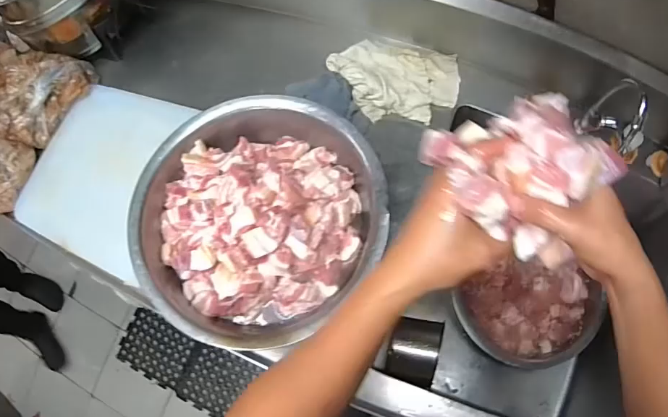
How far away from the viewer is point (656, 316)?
289 mm

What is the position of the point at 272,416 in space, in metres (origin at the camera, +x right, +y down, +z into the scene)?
(-0.052, 0.182, 0.356)

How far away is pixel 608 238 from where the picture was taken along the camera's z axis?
30.1cm

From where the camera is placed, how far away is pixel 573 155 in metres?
0.299

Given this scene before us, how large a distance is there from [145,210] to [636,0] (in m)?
0.917

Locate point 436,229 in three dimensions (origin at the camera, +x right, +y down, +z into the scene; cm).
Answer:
(8.4, 1.7, 35.8)

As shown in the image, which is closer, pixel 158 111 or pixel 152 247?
pixel 152 247

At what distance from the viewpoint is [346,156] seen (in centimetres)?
76.1

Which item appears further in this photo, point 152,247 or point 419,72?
point 419,72

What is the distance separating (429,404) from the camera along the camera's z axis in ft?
2.033

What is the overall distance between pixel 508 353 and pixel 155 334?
1243 mm

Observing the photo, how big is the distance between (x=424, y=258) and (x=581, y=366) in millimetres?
877

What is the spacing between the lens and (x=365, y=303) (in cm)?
36.7

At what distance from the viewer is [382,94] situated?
0.802 meters

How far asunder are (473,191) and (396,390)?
41.3 centimetres

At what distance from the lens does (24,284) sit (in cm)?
166.1

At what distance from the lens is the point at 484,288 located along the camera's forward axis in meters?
0.942

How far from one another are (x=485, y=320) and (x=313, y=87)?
0.609 m

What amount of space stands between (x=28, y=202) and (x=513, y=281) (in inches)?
42.26

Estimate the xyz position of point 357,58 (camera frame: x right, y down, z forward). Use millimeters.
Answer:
(48, -300, 857)
